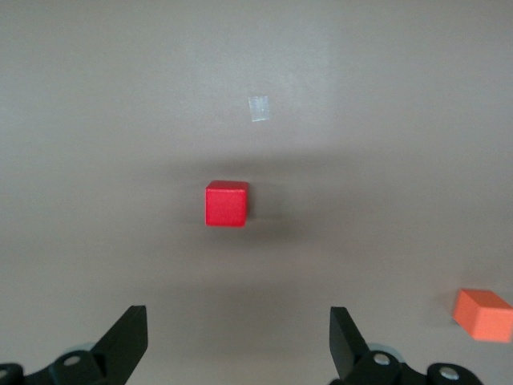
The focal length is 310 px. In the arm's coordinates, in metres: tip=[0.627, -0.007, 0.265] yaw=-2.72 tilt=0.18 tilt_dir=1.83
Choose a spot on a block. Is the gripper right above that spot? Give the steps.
Block: pixel (482, 312)
Where the gripper would land: (257, 189)
Offset right in the picture: about 0.299 m
Offset up in the picture: about -0.158 m
Picture right, in the arm's axes = (cos(yaw), sin(yaw)) = (cos(-2.72), sin(-2.72)) = (-0.912, -0.409)
Picture up, in the arm's axes = (-sin(yaw), cos(yaw)) = (0.409, -0.912)
Move = offset right * picture right + offset up * picture up = 0.299 * (-0.912, -0.409) + (-0.158) * (0.409, -0.912) = (-0.337, 0.022) m
Target = tip + move = (0.627, -0.007) + (-0.337, 0.022) = (0.290, 0.015) m
Distance to move = sqrt((-0.337)^2 + 0.022^2) = 0.338 m
Lined up (within 0.02 m)? 0.338 >= 0.02, so no
